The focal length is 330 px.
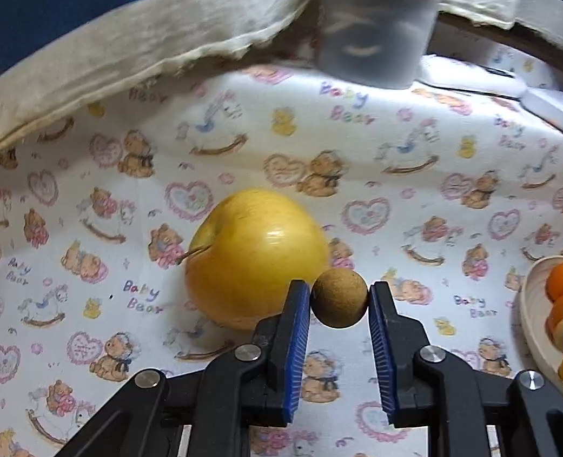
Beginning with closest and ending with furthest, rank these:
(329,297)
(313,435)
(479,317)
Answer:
(329,297) → (313,435) → (479,317)

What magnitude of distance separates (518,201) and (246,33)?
257 mm

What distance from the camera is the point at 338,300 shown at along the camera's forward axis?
116mm

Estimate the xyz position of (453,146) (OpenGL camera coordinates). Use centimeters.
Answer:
(12.1, 5.8, -20.7)

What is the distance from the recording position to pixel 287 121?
0.200 meters

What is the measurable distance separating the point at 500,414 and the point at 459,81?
0.248m

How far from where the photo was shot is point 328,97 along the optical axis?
0.190m

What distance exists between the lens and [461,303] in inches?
9.51

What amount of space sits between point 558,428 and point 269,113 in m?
0.205

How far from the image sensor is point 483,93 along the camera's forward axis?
23.3 cm

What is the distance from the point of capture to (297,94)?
19.0 centimetres

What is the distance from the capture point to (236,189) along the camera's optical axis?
23.3cm

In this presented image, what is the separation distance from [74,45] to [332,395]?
24.8cm

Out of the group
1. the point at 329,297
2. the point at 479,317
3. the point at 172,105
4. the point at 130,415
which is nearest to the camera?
the point at 130,415

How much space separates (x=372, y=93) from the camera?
19.1 centimetres

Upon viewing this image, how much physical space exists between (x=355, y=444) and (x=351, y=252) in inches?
5.78

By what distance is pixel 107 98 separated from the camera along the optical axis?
188 mm

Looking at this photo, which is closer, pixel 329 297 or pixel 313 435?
pixel 329 297

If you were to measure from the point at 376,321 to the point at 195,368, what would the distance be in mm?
139

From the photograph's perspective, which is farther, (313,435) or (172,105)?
(172,105)

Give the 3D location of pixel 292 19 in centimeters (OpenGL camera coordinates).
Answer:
(0.2, 13.5, -18.5)

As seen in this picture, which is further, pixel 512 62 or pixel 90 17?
pixel 512 62

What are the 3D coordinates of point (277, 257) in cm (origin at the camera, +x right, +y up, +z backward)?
(-0.2, -1.6, -17.9)
